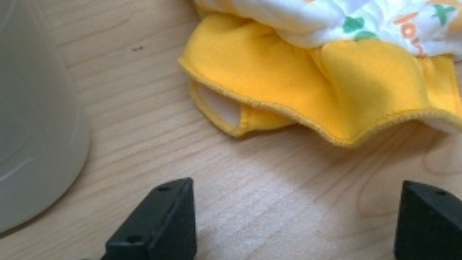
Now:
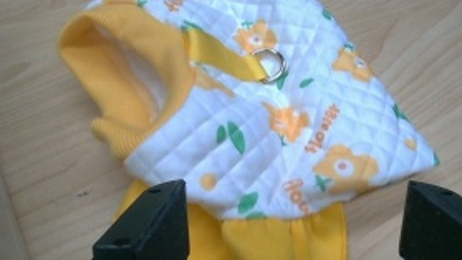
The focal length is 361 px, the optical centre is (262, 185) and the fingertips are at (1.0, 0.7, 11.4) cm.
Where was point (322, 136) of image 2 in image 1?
out of view
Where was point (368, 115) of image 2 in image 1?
out of view
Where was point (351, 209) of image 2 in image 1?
out of view
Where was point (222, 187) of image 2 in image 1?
[324, 3]
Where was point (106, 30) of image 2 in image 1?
out of view
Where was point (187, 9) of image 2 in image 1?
out of view
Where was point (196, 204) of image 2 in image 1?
[285, 31]
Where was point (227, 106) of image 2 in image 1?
out of view
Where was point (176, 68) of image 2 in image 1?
out of view
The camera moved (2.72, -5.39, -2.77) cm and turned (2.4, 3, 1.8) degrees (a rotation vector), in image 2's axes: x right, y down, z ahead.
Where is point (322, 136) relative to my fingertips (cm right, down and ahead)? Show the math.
Match in image 1: out of view, so can't triangulate
Depth by eye ≈ 17.3 cm
Right of the camera = (x - centre x) × depth / focal length = (322 - 262) × 17.3 / 361 = 2.9 cm
Down from the camera = (y - centre y) × depth / focal length = (136 - 185) × 17.3 / 361 = -2.3 cm
Offset = (right, down, depth) - fingertips = (2.9, -2.3, 17.3) - (1.0, 0.7, 11.4) = (1.9, -3.0, 5.9) cm
Between the fingers? no
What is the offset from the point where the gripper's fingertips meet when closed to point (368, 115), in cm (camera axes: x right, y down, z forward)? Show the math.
Match in image 1: out of view, so can't triangulate
Depth by eye ≈ 17.6 cm
Right of the camera = (x - centre x) × depth / focal length = (368 - 262) × 17.6 / 361 = 5.2 cm
Down from the camera = (y - centre y) × depth / focal length = (115 - 185) × 17.6 / 361 = -3.4 cm
Offset = (right, down, depth) - fingertips = (5.2, -3.4, 17.6) - (1.0, 0.7, 11.4) = (4.2, -4.1, 6.2) cm
Between the fingers? no
